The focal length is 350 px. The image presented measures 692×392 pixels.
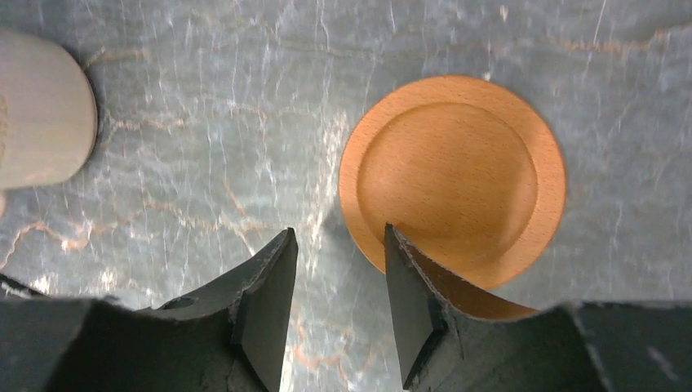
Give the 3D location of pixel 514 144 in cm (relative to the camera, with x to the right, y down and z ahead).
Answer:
(6.5, -2.0, 13.4)

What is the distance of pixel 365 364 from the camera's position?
173mm

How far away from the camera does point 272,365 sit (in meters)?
0.104

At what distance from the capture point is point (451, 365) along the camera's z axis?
0.063m

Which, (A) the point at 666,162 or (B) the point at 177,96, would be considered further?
(B) the point at 177,96

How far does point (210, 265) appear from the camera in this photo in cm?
19.4

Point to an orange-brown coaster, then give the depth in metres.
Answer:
(453, 175), 0.144 metres

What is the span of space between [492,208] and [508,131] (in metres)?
0.031

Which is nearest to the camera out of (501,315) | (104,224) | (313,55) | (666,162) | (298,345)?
(501,315)

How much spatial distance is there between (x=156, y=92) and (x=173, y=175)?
0.149 feet

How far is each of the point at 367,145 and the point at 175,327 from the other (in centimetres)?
11.7

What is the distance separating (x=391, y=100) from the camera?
14.5 cm

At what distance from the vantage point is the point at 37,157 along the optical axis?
0.181 m

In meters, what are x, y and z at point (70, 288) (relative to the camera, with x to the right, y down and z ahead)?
(-0.183, 0.061, 0.233)

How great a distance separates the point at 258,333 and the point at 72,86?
0.190 meters

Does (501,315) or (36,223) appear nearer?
(501,315)

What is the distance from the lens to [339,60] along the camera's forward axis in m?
0.157

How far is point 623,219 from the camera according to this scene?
0.131m
